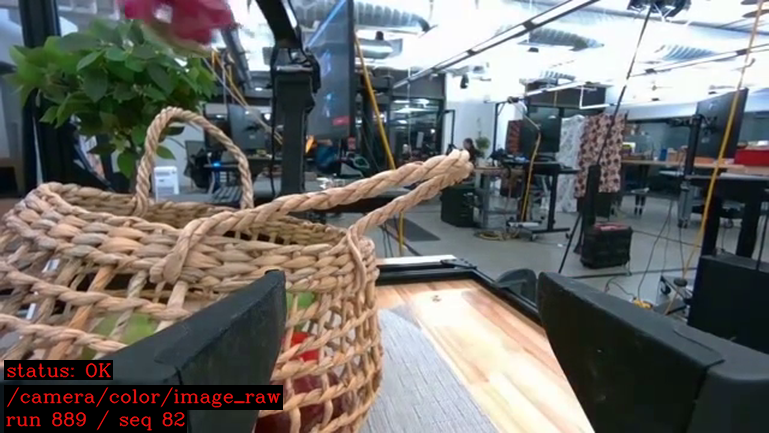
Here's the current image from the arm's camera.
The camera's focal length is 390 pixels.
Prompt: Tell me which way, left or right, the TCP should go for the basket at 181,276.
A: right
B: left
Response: B

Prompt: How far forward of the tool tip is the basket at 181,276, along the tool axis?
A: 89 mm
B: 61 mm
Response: A

